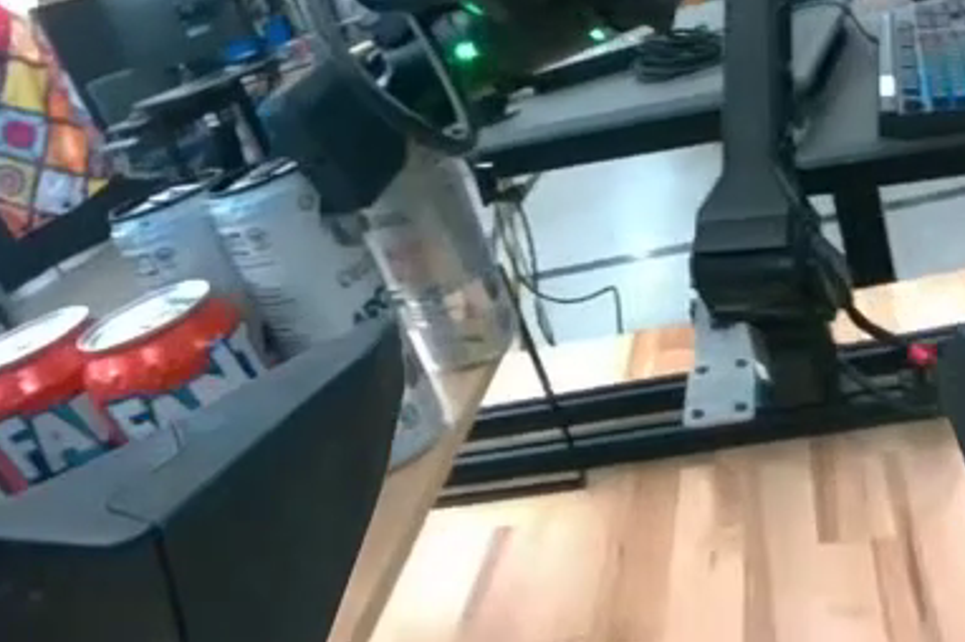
- Which direction along each gripper axis, and how far, to get the fingertips on the canned beverage at pixel column 41, row 430? In centimeters, please. Reply in plain English.
- It needs 24.6 centimetres left, 14.6 centimetres down and 19.2 centimetres forward.
- How far does the hand have to reach forward to get level with the red can at pixel column 170, row 350? In centimeters, please. Reply in plain English.
- 18.7 centimetres ahead.
- How far is the white can at pixel column 165, row 233 from the end of the gripper fingers? In centimeters, please. Reply in plain English.
- It's 32.6 centimetres.
- Suppose you drive the end effector forward by 58 centimetres. Would you still come up short of the silver can at pixel column 299, row 254? True or false?
- false
- sideways move needed to align with the red can at pixel column 170, row 350? In centimeters, please. Reply in plain English.
- Maybe 18.1 centimetres left.
- Compute the lateral displacement of the silver can at pixel column 299, row 254 from the center of the fingertips. In centimeters, please. Reply in plain English.
- 14.3 centimetres left.
